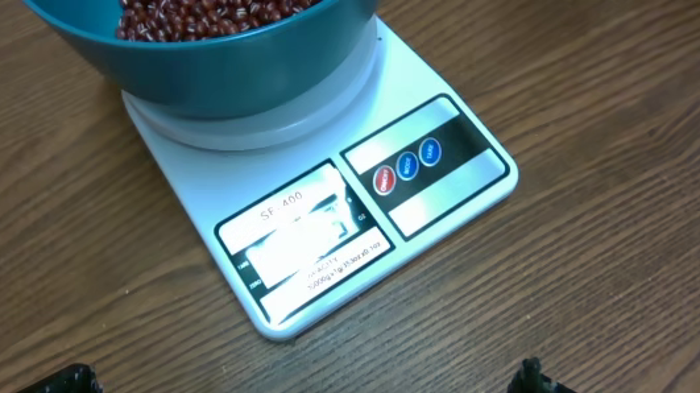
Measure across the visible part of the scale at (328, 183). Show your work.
True span ≈ 15.0 cm
Edges: (194, 224), (437, 76)
Span in the image = sqrt((437 - 194)^2 + (224 - 76)^2) = 285 px
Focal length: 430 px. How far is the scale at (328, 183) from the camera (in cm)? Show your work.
Depth = focal length * true span / span in the image = 430 * 15.0 / 285 = 22.6 cm
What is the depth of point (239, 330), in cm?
20.6
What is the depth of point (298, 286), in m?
0.20
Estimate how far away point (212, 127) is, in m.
0.21
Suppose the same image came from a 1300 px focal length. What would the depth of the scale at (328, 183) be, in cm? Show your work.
Depth = focal length * true span / span in the image = 1300 * 15.0 / 285 = 68.4 cm
